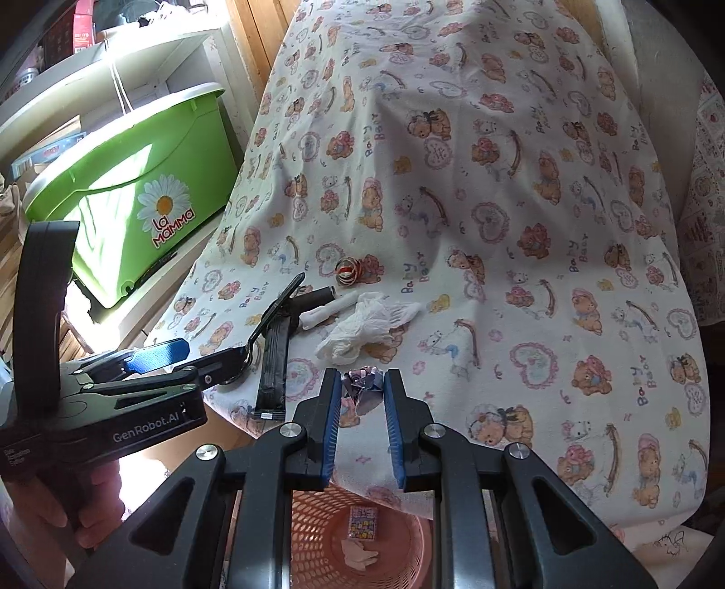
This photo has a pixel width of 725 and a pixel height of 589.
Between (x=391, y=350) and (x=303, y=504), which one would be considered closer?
(x=391, y=350)

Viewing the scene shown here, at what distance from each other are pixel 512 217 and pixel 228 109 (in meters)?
0.59

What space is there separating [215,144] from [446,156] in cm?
47.4

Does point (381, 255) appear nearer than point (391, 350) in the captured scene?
No

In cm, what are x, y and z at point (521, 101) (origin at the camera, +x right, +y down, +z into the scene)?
(14.6, -18.6, 17.2)

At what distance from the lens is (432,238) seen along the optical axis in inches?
8.95

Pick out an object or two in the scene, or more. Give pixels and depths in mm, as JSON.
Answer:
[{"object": "pink basket", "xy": [313, 526], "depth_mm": 377}, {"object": "flat black bar", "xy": [274, 363], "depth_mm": 194}, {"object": "small white roll", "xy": [326, 311], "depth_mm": 223}, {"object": "crumpled white tissue", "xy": [363, 326], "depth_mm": 184}, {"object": "crumpled foil wrapper", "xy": [363, 385], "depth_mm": 121}]

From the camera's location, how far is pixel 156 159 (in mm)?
328

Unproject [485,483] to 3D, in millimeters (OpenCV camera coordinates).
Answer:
(36, 51, 62)

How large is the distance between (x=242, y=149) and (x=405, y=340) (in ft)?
1.90

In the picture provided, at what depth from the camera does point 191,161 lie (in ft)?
1.31

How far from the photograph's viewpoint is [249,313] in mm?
260

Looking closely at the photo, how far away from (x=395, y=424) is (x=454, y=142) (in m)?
0.22

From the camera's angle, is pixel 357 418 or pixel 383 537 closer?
pixel 357 418

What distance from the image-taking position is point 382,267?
24.8cm

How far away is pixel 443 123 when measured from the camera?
18.9 cm

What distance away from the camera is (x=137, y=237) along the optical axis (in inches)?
13.65

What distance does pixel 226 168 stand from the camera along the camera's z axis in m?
0.48
